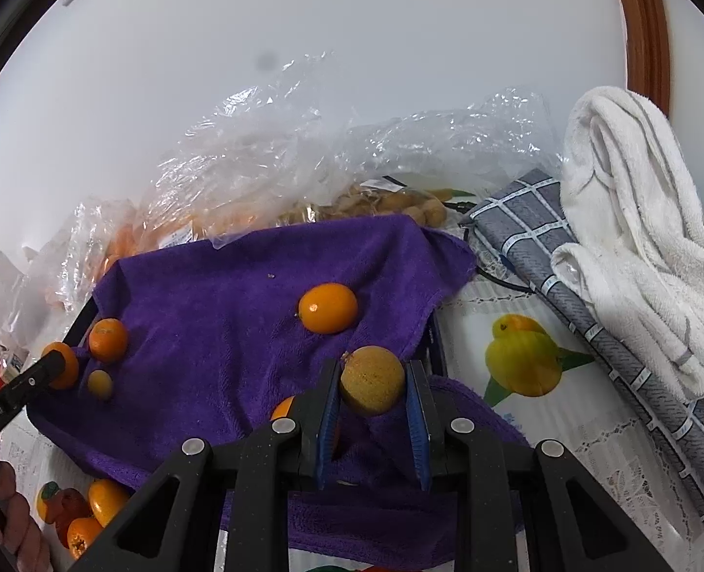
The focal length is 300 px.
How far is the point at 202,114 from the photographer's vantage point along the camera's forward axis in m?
0.280

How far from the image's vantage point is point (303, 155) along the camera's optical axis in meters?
0.253

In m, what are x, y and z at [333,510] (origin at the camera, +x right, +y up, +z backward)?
(-0.008, -0.080, -0.085)

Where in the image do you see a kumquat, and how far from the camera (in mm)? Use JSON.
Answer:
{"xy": [329, 308], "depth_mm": 177}

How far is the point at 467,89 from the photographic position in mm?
273

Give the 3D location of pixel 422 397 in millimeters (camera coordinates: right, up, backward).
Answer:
(22, -35, -89)

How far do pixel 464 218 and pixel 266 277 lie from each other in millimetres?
173

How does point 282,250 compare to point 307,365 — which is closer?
point 307,365

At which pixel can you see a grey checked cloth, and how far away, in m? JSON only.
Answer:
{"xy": [619, 353], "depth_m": 0.114}

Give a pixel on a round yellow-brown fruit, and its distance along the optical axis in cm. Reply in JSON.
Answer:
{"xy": [373, 387], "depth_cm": 10.0}

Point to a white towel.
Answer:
(635,215)

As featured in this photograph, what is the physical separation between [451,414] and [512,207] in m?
0.191

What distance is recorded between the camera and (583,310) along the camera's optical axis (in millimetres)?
138

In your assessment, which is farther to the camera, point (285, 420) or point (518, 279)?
point (518, 279)

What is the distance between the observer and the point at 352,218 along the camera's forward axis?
9.13 inches

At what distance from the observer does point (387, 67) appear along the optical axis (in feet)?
0.855

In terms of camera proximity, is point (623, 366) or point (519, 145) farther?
point (519, 145)

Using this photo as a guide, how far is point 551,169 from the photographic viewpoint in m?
0.219

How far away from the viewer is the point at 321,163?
0.244 m

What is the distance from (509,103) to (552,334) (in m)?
0.201

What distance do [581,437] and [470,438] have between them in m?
0.105
